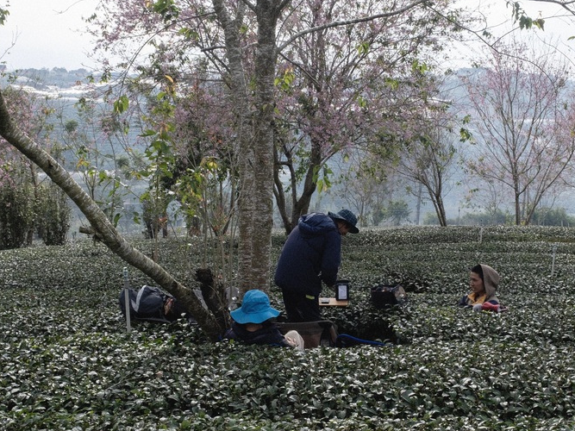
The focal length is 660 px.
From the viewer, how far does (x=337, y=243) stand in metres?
6.26

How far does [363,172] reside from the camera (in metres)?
15.8

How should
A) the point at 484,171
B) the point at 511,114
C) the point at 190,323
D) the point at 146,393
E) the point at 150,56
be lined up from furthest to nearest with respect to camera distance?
the point at 484,171 → the point at 511,114 → the point at 150,56 → the point at 190,323 → the point at 146,393

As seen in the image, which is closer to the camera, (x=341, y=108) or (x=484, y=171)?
(x=341, y=108)

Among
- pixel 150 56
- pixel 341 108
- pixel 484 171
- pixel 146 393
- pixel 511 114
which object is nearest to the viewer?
pixel 146 393

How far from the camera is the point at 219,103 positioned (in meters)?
12.3

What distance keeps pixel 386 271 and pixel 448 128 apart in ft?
15.5

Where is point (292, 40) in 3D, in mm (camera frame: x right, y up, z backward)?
(60, 1925, -7311)

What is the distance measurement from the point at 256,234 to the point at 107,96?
2.06 meters

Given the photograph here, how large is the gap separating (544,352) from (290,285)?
2.40 meters

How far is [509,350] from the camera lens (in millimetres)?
4901

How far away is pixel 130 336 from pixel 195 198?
6.52ft

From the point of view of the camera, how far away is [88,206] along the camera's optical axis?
198 inches

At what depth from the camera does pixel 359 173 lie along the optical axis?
49.4 feet

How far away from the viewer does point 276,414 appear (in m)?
3.80

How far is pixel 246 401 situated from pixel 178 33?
492 cm

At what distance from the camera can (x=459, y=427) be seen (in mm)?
3292

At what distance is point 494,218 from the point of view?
224 ft

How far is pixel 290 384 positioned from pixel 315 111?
1131 cm

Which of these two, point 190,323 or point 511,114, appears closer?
point 190,323

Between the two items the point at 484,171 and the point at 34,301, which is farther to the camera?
the point at 484,171

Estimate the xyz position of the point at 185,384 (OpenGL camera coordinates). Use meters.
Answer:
(-0.62, -1.03, -4.05)

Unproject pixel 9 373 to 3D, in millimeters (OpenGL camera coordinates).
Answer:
(-1847, -1051, -4476)
